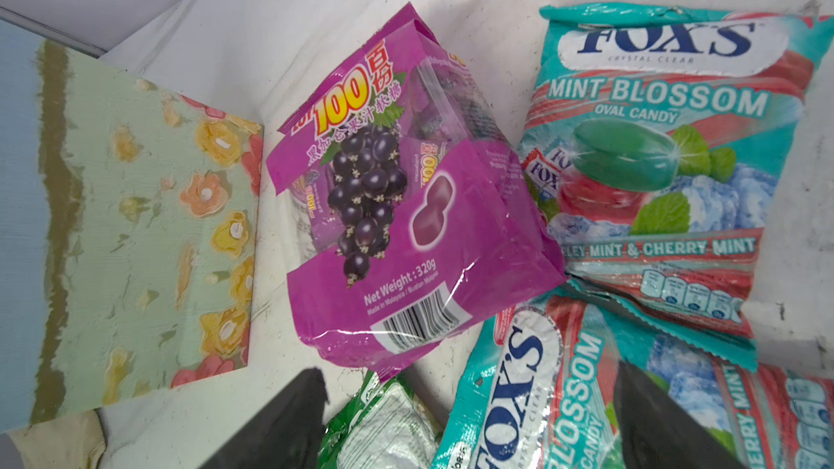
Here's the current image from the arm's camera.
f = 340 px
**What is the full left/right, up/down, forward/back move of the jaws toward the green packet @ 381,436?**
left by 5.0cm, down by 12.4cm, forward by 5.6cm

**Does aligning the hand with the purple packet @ 415,229 involve moving right? Write 1 for yes and 0 for no.**
0

**Report the distance the purple packet @ 415,229 lies ahead of the fingertips along the gripper's heading.**
roughly 8.4cm

